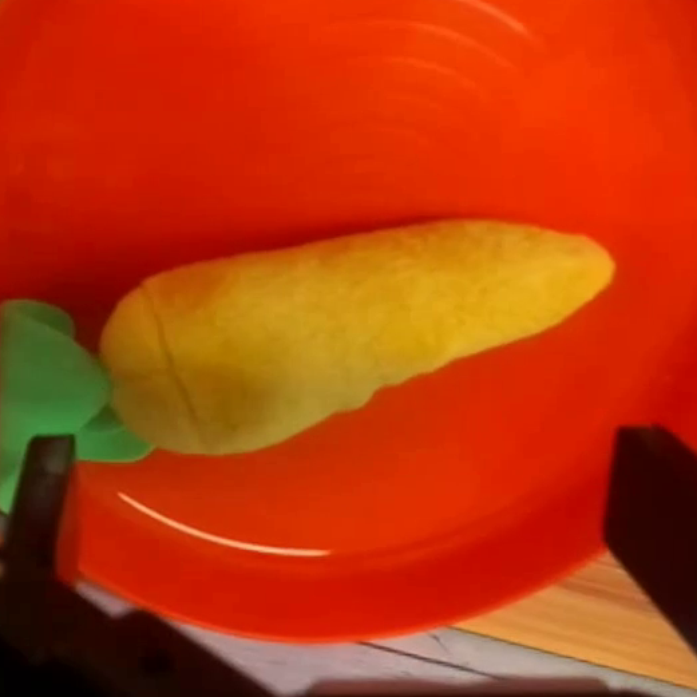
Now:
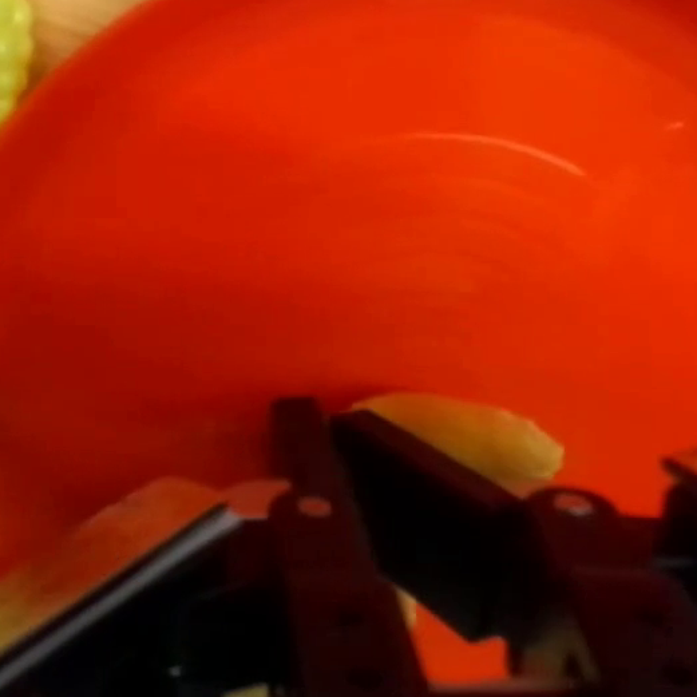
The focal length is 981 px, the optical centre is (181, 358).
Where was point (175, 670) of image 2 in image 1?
on the gripper
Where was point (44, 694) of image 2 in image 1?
on the gripper
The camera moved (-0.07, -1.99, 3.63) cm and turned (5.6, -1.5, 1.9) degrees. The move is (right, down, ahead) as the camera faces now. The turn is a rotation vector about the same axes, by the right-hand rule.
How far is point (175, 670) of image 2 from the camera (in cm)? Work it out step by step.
Match in image 1: it moves with the camera, so can't triangulate
Estimated depth ≈ 12.0 cm
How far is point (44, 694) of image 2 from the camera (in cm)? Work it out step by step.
Match in image 1: it moves with the camera, so can't triangulate
Estimated depth ≈ 9.4 cm
